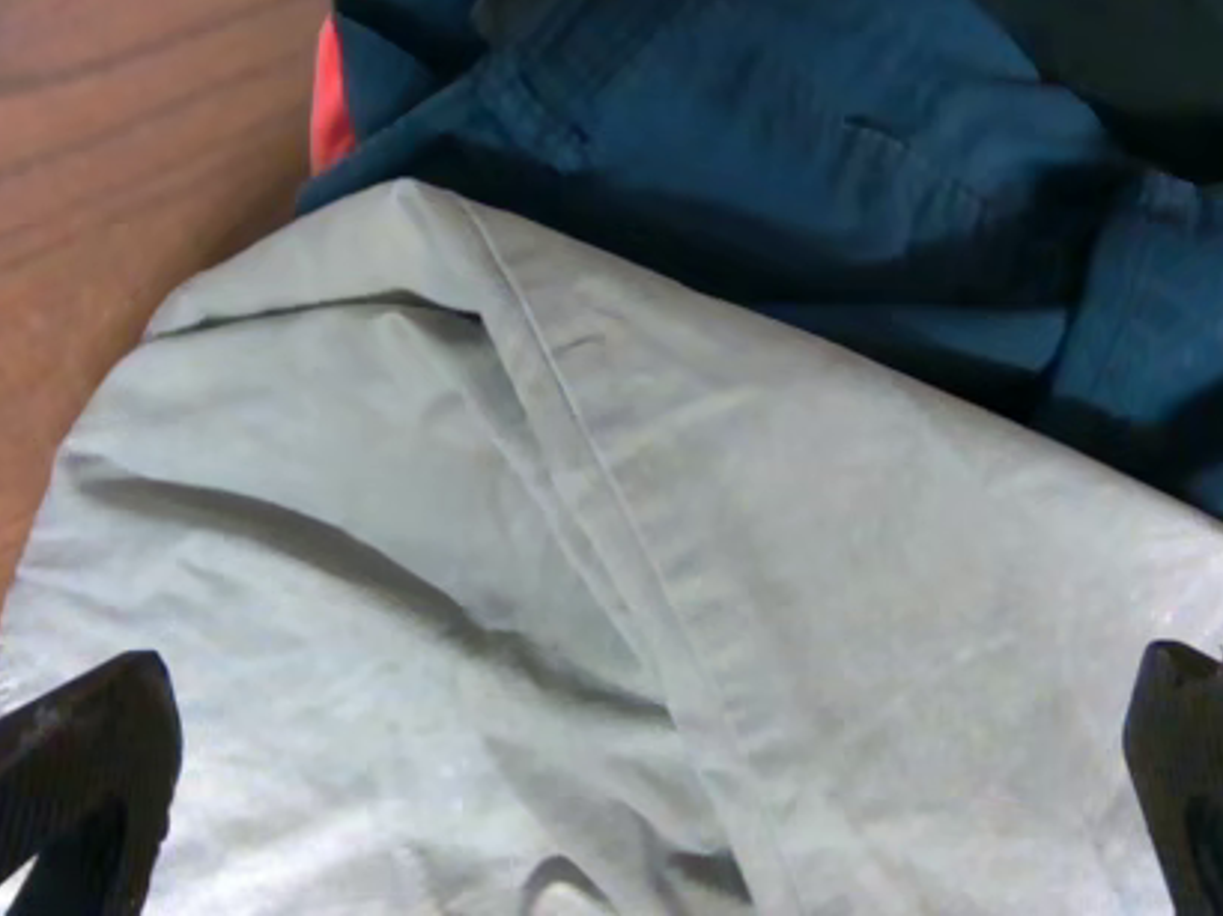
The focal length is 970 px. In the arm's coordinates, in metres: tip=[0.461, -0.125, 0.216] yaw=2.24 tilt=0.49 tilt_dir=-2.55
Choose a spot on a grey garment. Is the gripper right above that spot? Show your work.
Grey garment: at (648, 622)
Spot straight below the gripper: (622, 563)
Gap right in the image ≈ 0.006 m
Gap up in the image ≈ -0.014 m
Image right, in the arm's axes = (cos(yaw), sin(yaw)) = (cos(2.24), sin(2.24)) = (-0.620, 0.784)
Image up, in the arm's axes = (-sin(yaw), cos(yaw)) = (-0.784, -0.620)
Move = gap right × image right + gap up × image up = 0.006 × (-0.620, 0.784) + (-0.014) × (-0.784, -0.620) = (0.007, 0.013) m
Goal = tip + move = (0.461, -0.125) + (0.007, 0.013) = (0.468, -0.112) m
Length of the move = √(0.007² + 0.013²) = 0.015 m
Lined up (within 0.02 m)? 0.015 < 0.02, so yes
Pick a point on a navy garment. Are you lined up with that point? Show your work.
Navy garment: at (663, 64)
Spot straight below the gripper: (622, 563)
Gap right in the image ≈ 0.010 m
Gap up in the image ≈ 0.131 m
Image right, in the arm's axes = (cos(yaw), sin(yaw)) = (cos(2.24), sin(2.24)) = (-0.620, 0.784)
Image up, in the arm's axes = (-sin(yaw), cos(yaw)) = (-0.784, -0.620)
Move = gap right × image right + gap up × image up = 0.010 × (-0.620, 0.784) + 0.131 × (-0.784, -0.620) = (-0.109, -0.073) m
Goal = tip + move = (0.461, -0.125) + (-0.109, -0.073) = (0.352, -0.198) m
Length of the move = √((-0.109)² + (-0.073)²) = 0.131 m
Lined up (within 0.02 m)? 0.131 ≥ 0.02, so no
